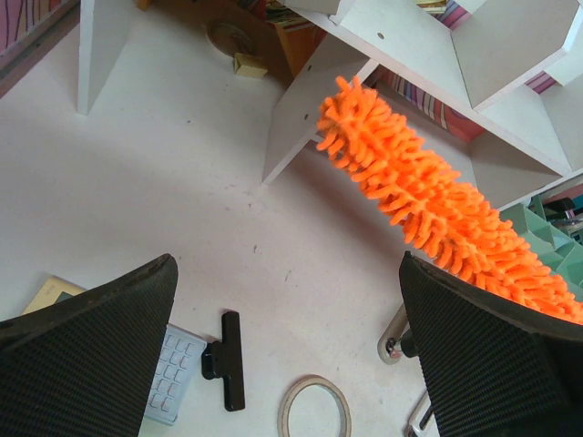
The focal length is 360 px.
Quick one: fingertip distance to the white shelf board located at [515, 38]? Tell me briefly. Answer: The distance separating the white shelf board located at [515, 38] from the fingertips is 37.0 cm.
